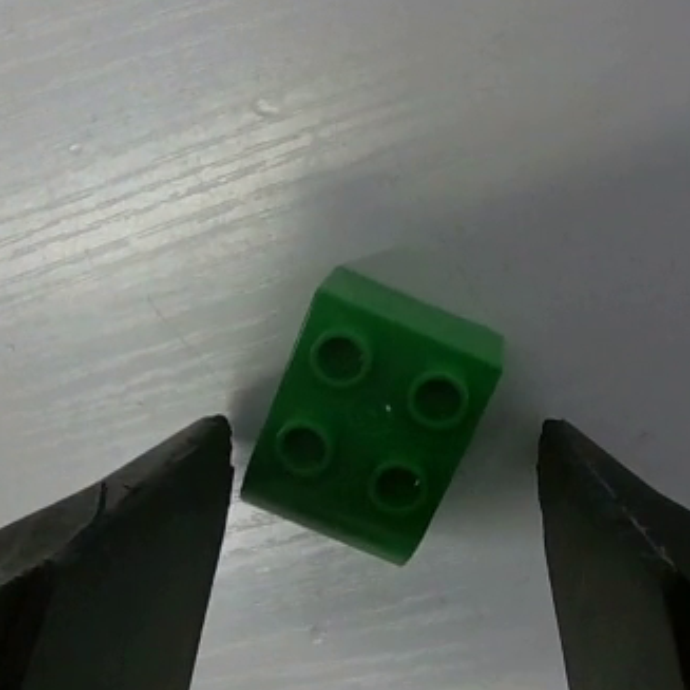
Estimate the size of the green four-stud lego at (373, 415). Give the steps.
True size ≈ 4.2 cm
Edge pixels: (324, 535), (421, 301)
Size in the image = sqrt((421 - 324)^2 + (535 - 301)^2) = 253 px
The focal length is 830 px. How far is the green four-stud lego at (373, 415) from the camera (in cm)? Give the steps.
Distance from the camera = focal length * true size / size in the image = 830 * 4.2 / 253 = 13.8 cm
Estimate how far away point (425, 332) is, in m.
0.128
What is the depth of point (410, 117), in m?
0.134
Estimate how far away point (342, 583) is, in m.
0.160
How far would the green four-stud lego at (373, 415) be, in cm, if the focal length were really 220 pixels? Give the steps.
Distance from the camera = focal length * true size / size in the image = 220 * 4.2 / 253 = 3.7 cm
